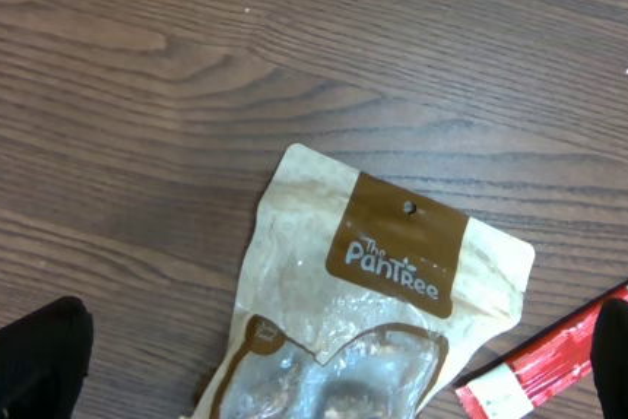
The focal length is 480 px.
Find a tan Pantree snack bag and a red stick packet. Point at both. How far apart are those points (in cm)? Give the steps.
Tan Pantree snack bag: pixel (381, 286), depth ~ 24.5 cm
Red stick packet: pixel (544, 367), depth ~ 26.6 cm
Gap in the image plane ~ 10.7 cm
Depth gap = 26.6 - 24.5 = 2.1 cm
Straight-line distance = sqrt(gap in the image plane**2 + depth gap**2) = sqrt(10.7**2 + 2.1**2) = 10.9 cm
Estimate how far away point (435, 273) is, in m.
0.256
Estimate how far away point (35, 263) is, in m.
0.271
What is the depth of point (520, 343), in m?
0.275
